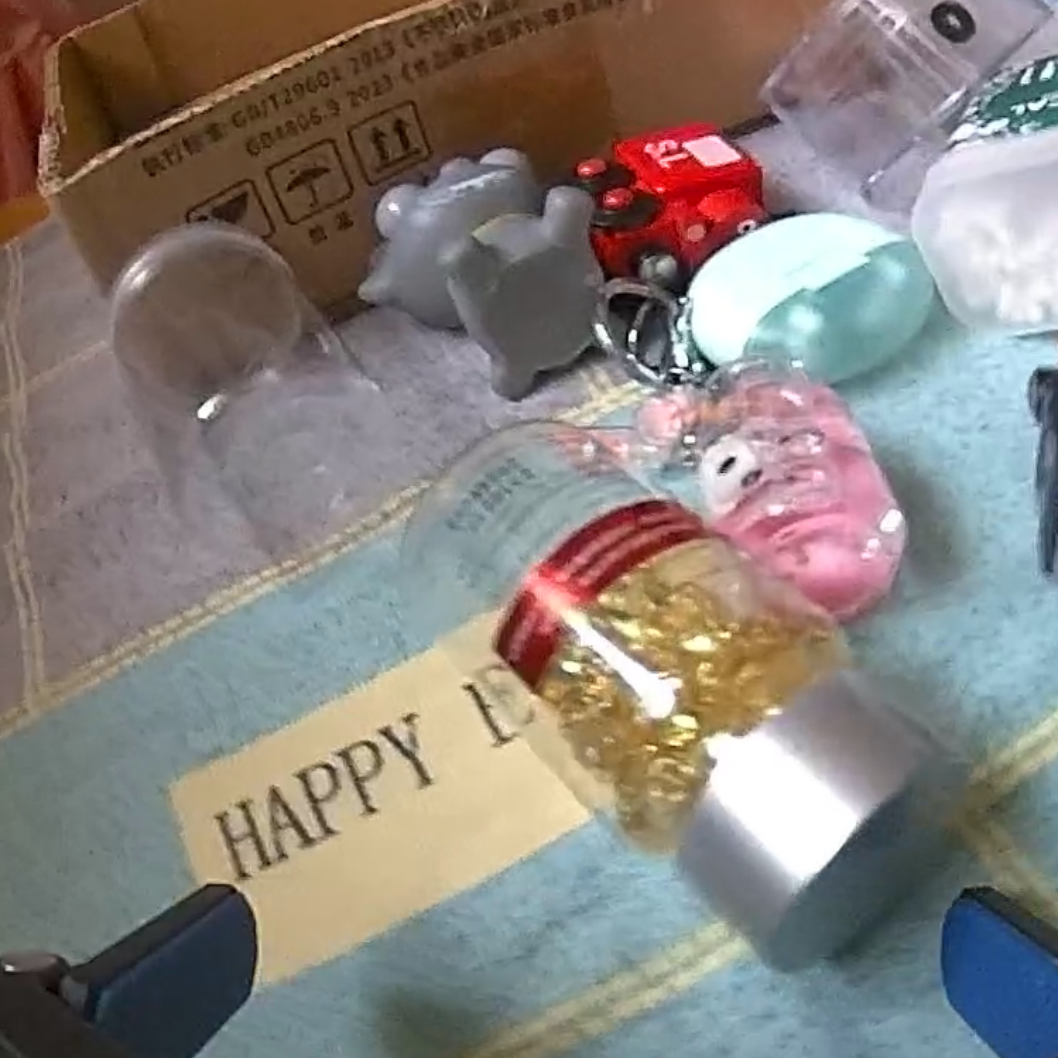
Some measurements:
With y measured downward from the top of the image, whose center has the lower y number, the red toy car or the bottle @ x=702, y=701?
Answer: The red toy car
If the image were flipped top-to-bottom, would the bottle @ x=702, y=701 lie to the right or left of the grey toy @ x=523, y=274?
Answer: Right
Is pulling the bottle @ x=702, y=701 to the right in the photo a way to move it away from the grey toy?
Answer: Yes
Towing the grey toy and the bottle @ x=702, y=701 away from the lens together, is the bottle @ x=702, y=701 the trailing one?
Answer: Yes
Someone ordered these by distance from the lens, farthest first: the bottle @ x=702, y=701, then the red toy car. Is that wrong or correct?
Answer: Wrong
